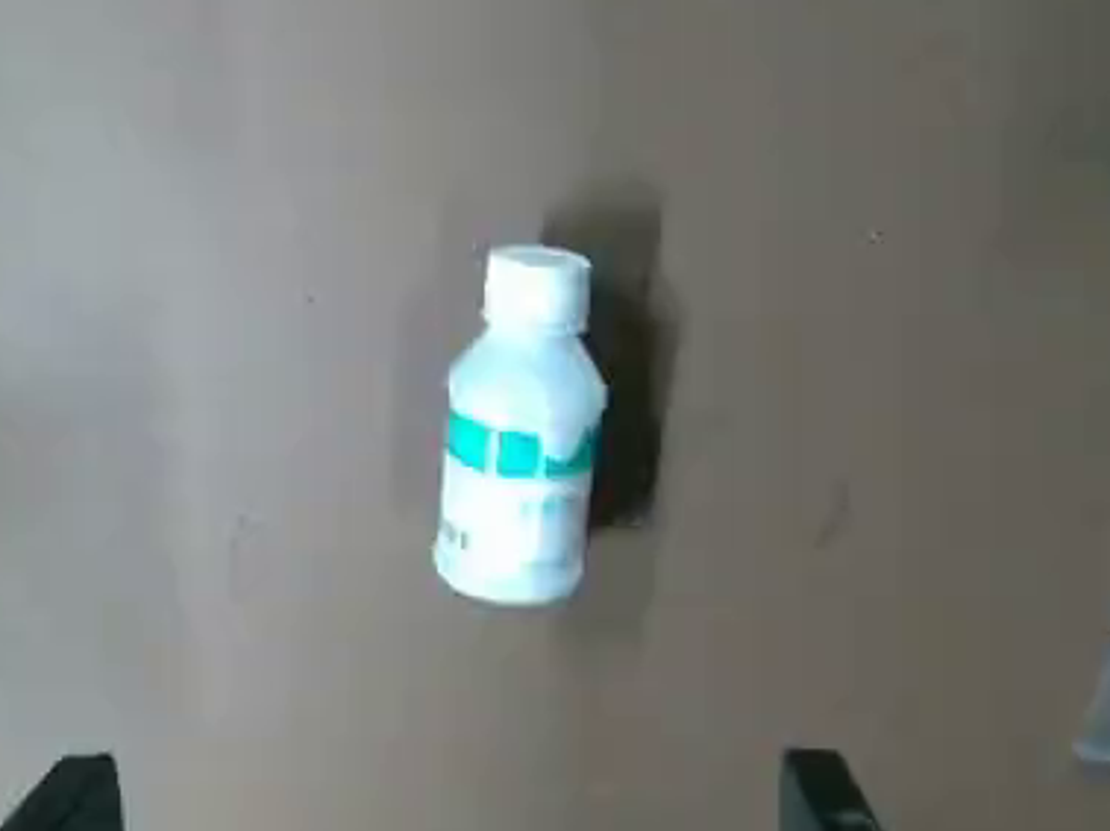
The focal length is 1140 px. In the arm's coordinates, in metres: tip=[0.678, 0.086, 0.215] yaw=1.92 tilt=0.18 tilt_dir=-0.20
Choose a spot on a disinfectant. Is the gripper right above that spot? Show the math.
Disinfectant: at (515, 465)
Where the gripper would land: (552, 399)
Gap right in the picture ≈ -0.011 m
Gap up in the picture ≈ -0.018 m
Picture right, in the arm's axes = (cos(yaw), sin(yaw)) = (cos(1.92), sin(1.92)) = (-0.342, 0.940)
Picture up, in the arm's axes = (-sin(yaw), cos(yaw)) = (-0.940, -0.342)
Move = gap right × picture right + gap up × picture up = -0.011 × (-0.342, 0.940) + (-0.018) × (-0.940, -0.342) = (0.021, -0.004) m
New position = tip + move = (0.678, 0.086) + (0.021, -0.004) = (0.699, 0.082) m
Length of the move = √(0.021² + (-0.004)²) = 0.021 m
Lined up (within 0.02 m)? 0.021 ≥ 0.02, so no
